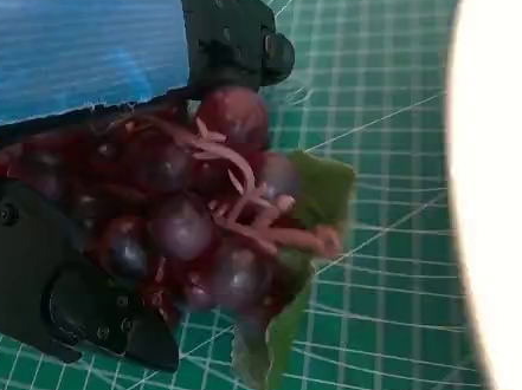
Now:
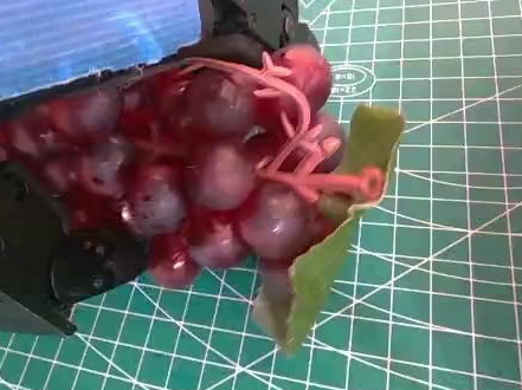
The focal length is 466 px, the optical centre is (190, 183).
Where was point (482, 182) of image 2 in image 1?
[396, 184]
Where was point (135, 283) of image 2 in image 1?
hidden
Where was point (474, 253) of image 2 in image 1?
[384, 248]
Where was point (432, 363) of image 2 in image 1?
[341, 343]
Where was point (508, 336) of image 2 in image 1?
[405, 319]
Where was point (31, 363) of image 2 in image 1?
out of view
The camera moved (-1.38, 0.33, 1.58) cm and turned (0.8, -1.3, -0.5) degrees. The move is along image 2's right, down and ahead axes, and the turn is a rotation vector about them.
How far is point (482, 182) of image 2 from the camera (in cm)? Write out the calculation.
In image 1: (396, 184)
Lens distortion: small
Without the rotation = (396, 184) rotated by (-0.8, 1.3, 0.5) degrees = (409, 192)
Disparity in x = 409 - 482 = -73 px
Pixels from centre = 409 - 190 = 219 px
Depth = (focal length * move right - pixels from centre * move ahead) / disparity = (466 * (-1.38) - 219 * 1.58) / (-73) = (-643.08 - 346.02) / (-73) = -989.1 / (-73) = 13.5 cm
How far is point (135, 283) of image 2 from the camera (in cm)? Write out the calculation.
In image 1: hidden, so can't triangulate
Depth ~ 14.7 cm
